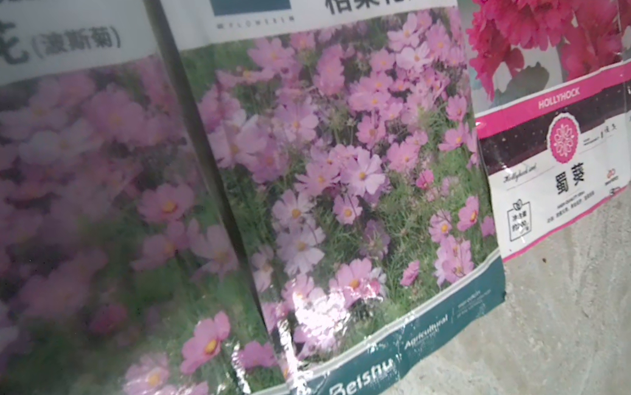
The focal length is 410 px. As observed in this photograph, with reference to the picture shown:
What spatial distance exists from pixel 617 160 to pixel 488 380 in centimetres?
14.0

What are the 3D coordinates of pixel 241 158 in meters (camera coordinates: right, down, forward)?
(-0.022, -0.012, 0.135)

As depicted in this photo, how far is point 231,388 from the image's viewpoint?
0.141 metres

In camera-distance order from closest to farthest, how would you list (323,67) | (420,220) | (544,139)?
1. (323,67)
2. (420,220)
3. (544,139)

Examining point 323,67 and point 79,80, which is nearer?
point 79,80

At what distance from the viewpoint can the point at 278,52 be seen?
13.7 cm

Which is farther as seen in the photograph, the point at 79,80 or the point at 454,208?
the point at 454,208

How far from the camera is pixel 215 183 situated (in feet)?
0.439

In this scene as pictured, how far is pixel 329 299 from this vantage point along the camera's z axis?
5.90 inches

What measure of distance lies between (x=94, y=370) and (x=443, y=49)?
0.507ft

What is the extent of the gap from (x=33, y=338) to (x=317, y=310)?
7.8 cm

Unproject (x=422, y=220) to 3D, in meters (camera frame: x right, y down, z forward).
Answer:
(0.045, 0.009, 0.163)

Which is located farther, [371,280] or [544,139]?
[544,139]

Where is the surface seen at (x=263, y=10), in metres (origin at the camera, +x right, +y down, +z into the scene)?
(-0.015, -0.056, 0.134)

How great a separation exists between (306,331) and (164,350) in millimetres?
45

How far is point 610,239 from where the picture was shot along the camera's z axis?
220mm

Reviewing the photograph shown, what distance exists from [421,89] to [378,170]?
0.035 meters

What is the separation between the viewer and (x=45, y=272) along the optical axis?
12.0 centimetres

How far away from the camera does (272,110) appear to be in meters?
0.137

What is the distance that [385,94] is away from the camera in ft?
0.494

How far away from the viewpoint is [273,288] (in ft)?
0.469

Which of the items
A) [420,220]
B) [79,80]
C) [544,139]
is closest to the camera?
[79,80]

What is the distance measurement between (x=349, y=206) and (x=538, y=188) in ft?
0.349
